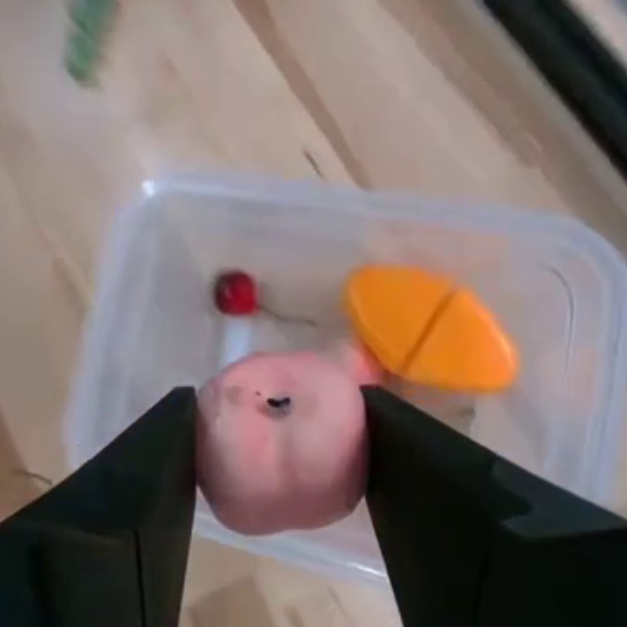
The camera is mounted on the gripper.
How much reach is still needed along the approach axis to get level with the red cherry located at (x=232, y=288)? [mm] 162 mm
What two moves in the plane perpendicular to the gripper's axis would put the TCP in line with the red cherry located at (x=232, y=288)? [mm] left: 10 mm and down: 27 mm
